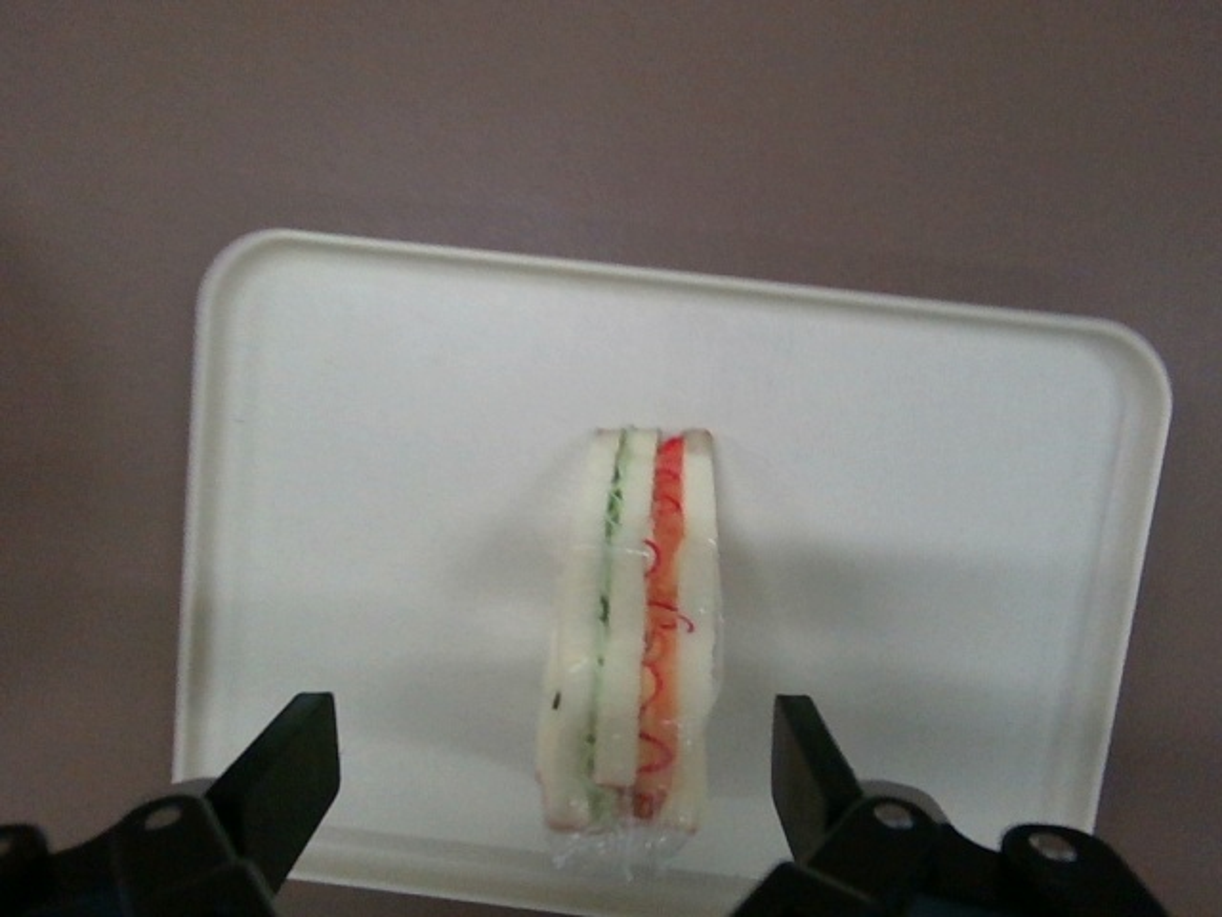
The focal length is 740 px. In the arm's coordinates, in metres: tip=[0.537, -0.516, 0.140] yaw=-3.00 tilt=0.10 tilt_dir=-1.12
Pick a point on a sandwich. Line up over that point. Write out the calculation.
Sandwich: pixel (634, 639)
Spot straight below the gripper: (584, 617)
Error right in the picture ≈ 0.016 m
Error up in the picture ≈ -0.005 m
Picture right, in the arm's axes = (cos(yaw), sin(yaw)) = (cos(-3.00), sin(-3.00)) = (-0.990, -0.141)
Picture up, in the arm's axes = (-sin(yaw), cos(yaw)) = (0.141, -0.990)
Move = error right × picture right + error up × picture up = 0.016 × (-0.990, -0.141) + (-0.005) × (0.141, -0.990) = (-0.017, 0.003) m
Target = tip + move = (0.537, -0.516) + (-0.017, 0.003) = (0.520, -0.513) m
Length of the move = √((-0.017)² + 0.003²) = 0.017 m
Lined up already (within 0.02 m)? 0.017 < 0.02, so yes
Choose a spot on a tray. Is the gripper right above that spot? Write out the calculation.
Tray: pixel (344, 495)
Spot straight below the gripper: (584, 617)
Error right in the picture ≈ -0.102 m
Error up in the picture ≈ 0.033 m
Picture right, in the arm's axes = (cos(yaw), sin(yaw)) = (cos(-3.00), sin(-3.00)) = (-0.990, -0.141)
Picture up, in the arm's axes = (-sin(yaw), cos(yaw)) = (0.141, -0.990)
Move = error right × picture right + error up × picture up = -0.102 × (-0.990, -0.141) + 0.033 × (0.141, -0.990) = (0.106, -0.018) m
Target = tip + move = (0.537, -0.516) + (0.106, -0.018) = (0.643, -0.534) m
Length of the move = √(0.106² + (-0.018)²) = 0.108 m
Lined up (within 0.02 m)? 0.108 ≥ 0.02, so no
